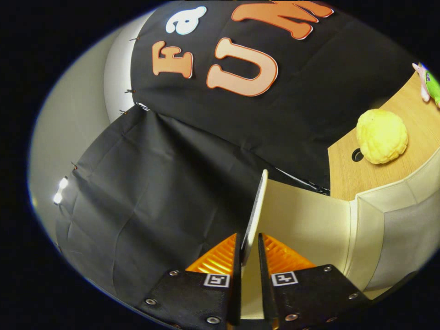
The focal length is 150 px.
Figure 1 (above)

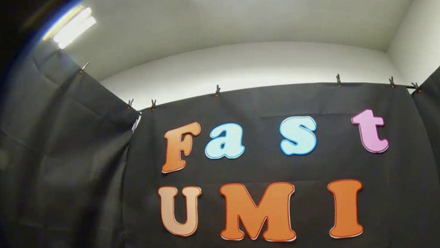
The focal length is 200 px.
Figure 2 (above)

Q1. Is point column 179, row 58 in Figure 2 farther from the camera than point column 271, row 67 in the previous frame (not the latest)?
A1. Yes.

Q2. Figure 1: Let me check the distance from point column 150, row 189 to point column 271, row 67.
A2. 0.861 m.

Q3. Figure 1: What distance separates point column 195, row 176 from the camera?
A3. 0.774 m.

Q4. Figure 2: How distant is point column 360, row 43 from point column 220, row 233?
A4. 2.725 m.

